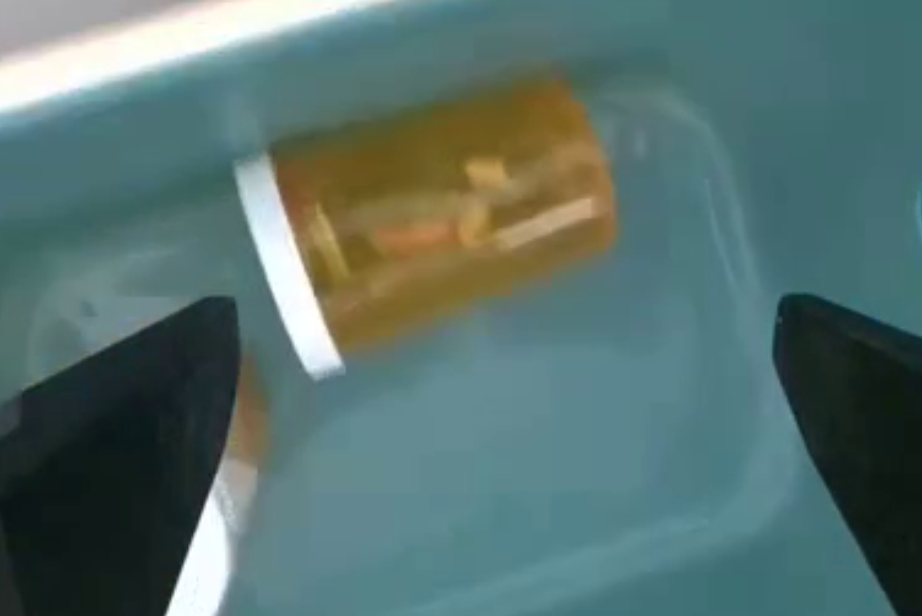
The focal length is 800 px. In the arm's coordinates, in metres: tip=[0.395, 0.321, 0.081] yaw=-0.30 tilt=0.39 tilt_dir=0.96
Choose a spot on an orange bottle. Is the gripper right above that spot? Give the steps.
Orange bottle: at (435, 214)
Going straight down, the gripper lands at: (462, 297)
Offset right in the image: about -0.006 m
Offset up in the image: about 0.017 m
Image right, in the arm's axes = (cos(yaw), sin(yaw)) = (cos(-0.30), sin(-0.30)) = (0.955, -0.296)
Image up, in the arm's axes = (-sin(yaw), cos(yaw)) = (0.296, 0.955)
Move = offset right * image right + offset up * image up = -0.006 * (0.955, -0.296) + 0.017 * (0.296, 0.955) = (-0.001, 0.018) m
New position = tip + move = (0.395, 0.321) + (-0.001, 0.018) = (0.394, 0.339) m
Distance to move = sqrt((-0.001)^2 + 0.018^2) = 0.018 m
Lined up (within 0.02 m)? 0.018 < 0.02, so yes
